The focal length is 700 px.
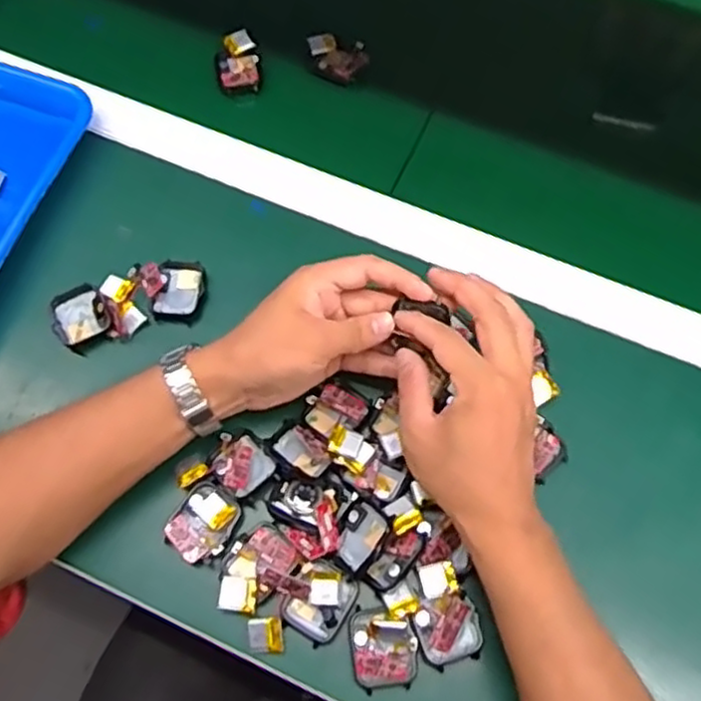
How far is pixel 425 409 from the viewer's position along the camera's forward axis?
40.6 centimetres

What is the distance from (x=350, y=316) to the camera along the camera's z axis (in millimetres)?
448

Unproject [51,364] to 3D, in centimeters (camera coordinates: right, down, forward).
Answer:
(-20.8, 1.0, 49.1)

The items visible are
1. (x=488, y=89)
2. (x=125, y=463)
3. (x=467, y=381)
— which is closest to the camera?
(x=467, y=381)

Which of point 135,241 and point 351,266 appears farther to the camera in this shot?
point 135,241

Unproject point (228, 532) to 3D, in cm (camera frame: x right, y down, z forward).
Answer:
(-7.6, 11.4, 44.1)

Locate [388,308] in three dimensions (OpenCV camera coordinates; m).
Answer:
(0.024, -0.026, 0.439)

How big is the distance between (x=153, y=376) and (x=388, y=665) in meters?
0.219

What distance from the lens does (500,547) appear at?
1.244ft

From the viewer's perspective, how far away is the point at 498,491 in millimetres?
380

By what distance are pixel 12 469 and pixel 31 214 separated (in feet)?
0.678

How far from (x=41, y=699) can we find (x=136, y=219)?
2.842ft

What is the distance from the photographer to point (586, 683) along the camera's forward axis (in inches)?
14.15

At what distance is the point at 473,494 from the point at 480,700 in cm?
12.5

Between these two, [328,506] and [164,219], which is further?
[164,219]

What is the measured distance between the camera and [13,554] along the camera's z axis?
1.345ft

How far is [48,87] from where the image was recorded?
558mm

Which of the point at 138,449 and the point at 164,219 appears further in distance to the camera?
the point at 164,219

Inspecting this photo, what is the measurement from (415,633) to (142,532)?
179mm

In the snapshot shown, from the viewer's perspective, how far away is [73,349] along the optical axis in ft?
1.620

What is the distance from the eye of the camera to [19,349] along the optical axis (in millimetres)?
507

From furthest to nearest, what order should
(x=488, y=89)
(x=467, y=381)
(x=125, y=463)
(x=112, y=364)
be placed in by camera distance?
(x=488, y=89) > (x=112, y=364) > (x=125, y=463) > (x=467, y=381)

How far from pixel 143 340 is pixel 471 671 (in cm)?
30.7
